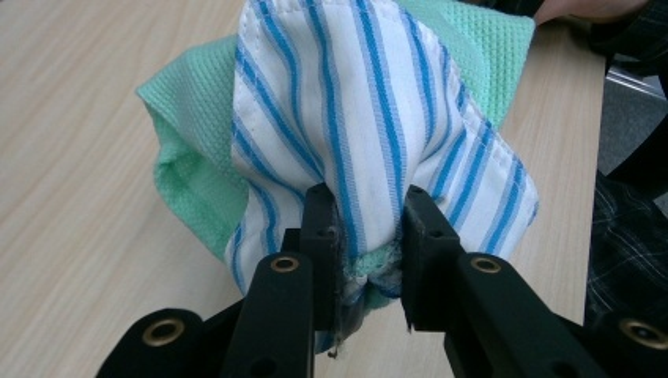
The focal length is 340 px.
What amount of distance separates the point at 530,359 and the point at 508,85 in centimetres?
11.6

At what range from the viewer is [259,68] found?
103 millimetres

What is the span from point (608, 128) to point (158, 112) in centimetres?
136.5

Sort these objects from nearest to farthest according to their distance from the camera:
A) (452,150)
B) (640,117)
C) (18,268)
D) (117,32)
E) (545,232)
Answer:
(452,150), (18,268), (545,232), (117,32), (640,117)

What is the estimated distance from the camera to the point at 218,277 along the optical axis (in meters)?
0.21

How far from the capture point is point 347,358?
0.666ft

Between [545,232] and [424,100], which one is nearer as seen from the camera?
[424,100]

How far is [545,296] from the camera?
22.6cm

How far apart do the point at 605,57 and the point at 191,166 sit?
36.2 centimetres

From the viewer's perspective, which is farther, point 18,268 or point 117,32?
point 117,32

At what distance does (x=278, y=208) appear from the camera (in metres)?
0.12

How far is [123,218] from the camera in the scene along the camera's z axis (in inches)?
8.69

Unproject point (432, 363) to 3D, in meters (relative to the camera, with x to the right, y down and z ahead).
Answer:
(0.060, 0.105, 0.206)

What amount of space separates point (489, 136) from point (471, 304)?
7.1 centimetres

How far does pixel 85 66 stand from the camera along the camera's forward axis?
0.26m

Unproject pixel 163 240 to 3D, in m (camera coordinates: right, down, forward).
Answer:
(-0.109, 0.033, 0.218)

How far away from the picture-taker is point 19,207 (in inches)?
8.57

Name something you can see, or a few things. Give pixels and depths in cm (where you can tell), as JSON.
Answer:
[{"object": "green cloth", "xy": [194, 150]}, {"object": "blue-and-white striped cloth", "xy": [369, 134], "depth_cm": 8.8}]
